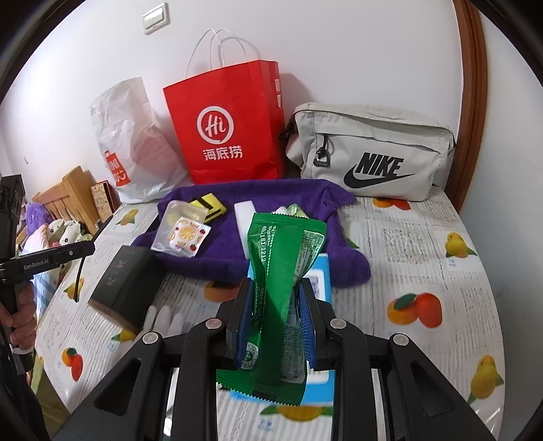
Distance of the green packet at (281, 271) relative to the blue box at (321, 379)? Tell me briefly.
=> roughly 0.104 metres
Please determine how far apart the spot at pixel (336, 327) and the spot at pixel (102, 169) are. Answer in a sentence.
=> They're about 1.027 metres apart.
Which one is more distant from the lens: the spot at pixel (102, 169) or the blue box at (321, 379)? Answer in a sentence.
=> The spot at pixel (102, 169) is further.
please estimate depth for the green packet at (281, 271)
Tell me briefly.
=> About 0.116 metres from the camera.
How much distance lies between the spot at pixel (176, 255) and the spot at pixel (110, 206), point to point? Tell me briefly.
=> Around 0.721 metres.
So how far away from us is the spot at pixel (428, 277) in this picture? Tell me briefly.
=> 0.240 metres from the camera.
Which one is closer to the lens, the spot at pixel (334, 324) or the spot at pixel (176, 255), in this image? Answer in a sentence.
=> That's the spot at pixel (334, 324).
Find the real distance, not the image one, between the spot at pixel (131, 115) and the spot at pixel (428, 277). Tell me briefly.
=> Best guess: 0.629 metres.
